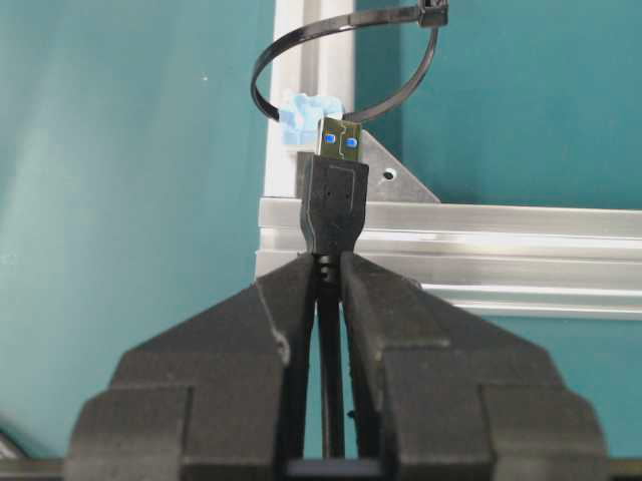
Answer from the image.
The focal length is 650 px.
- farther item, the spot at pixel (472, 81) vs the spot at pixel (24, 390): The spot at pixel (472, 81).
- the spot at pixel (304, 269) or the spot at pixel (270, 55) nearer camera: The spot at pixel (304, 269).
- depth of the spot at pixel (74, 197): 24.0 centimeters.
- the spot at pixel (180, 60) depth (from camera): 26.3 centimeters.
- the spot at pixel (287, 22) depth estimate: 23.8 centimeters.
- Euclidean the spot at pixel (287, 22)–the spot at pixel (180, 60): 5.2 centimeters.
